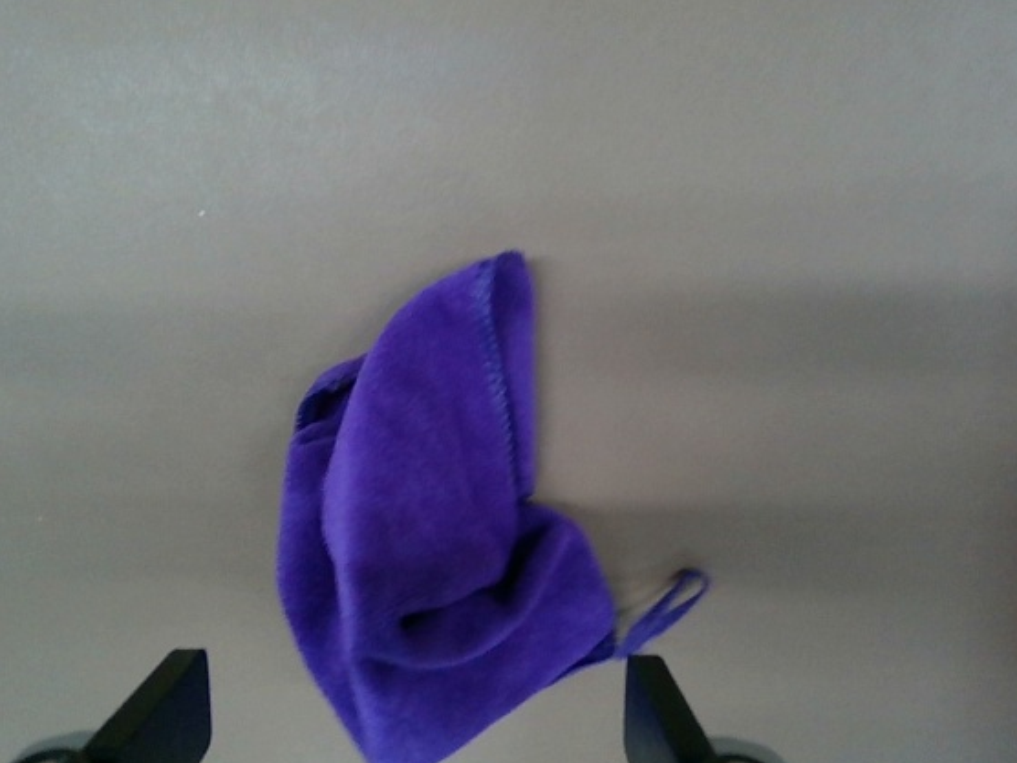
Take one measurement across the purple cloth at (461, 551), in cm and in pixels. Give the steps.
True span ≈ 13.8 cm
Edge pixels: (360, 356), (533, 691)
Apparent span = √((533 - 360)² + (691 - 356)²) = 377 px
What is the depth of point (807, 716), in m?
0.290
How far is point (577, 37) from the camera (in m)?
0.230
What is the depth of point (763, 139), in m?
0.231
